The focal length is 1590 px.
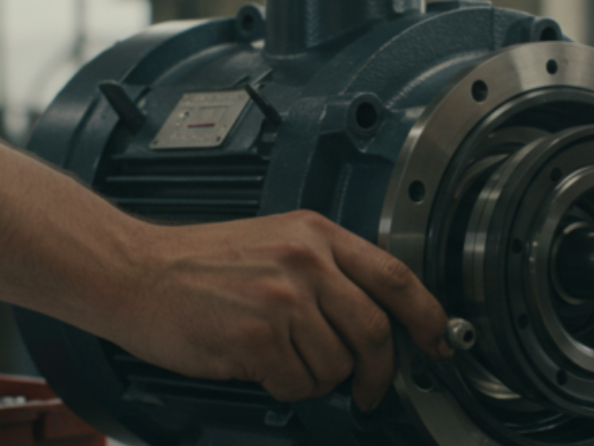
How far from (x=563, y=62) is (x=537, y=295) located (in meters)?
0.19

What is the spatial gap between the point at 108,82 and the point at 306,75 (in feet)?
0.63

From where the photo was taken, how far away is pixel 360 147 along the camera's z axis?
1.07 metres

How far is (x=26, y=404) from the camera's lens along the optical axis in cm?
138

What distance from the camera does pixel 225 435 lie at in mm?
1190

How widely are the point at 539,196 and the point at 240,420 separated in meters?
0.28

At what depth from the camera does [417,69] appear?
44.0 inches

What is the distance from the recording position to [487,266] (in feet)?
3.39

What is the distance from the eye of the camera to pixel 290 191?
107 centimetres

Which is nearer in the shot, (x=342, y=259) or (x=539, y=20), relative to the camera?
(x=342, y=259)

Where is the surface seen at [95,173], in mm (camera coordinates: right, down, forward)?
(-157, -39, 1273)

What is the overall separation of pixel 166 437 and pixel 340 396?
0.88 ft

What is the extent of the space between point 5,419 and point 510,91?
55cm

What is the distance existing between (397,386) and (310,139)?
178 millimetres

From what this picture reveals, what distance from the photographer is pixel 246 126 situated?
115 centimetres

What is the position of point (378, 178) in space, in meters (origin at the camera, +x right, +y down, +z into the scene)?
(0.05, -0.03, 1.06)

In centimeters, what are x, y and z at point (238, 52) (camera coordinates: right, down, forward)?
(-5, -14, 130)

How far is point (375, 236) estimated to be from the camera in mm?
1044

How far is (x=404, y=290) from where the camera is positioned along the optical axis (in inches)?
39.6
